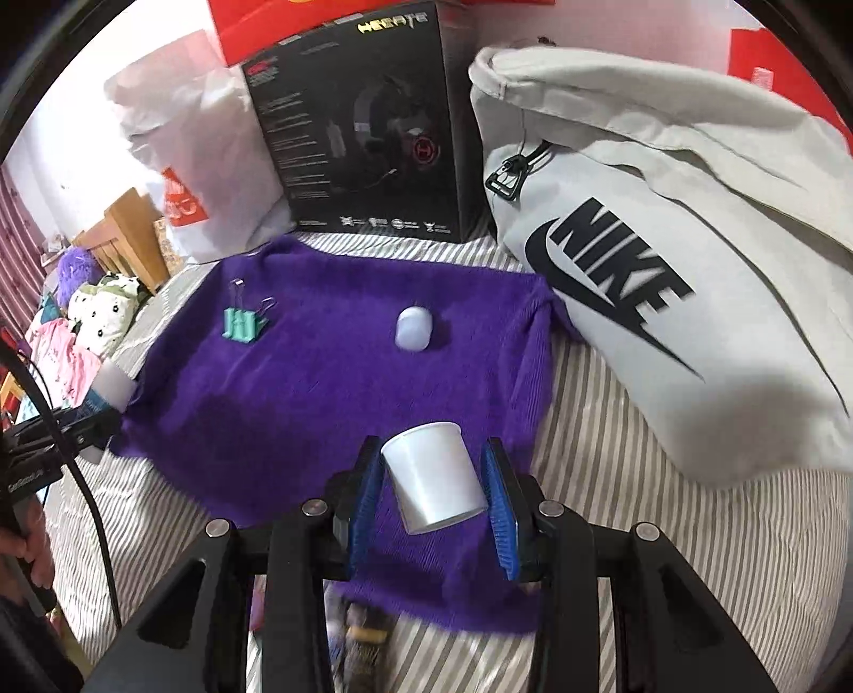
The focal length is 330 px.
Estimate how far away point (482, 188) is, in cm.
28.4
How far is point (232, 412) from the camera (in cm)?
21.5
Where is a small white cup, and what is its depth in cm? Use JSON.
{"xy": [436, 484], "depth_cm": 9.4}
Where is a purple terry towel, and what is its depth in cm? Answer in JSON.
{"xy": [250, 429], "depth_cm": 20.5}
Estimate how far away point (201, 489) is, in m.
0.179
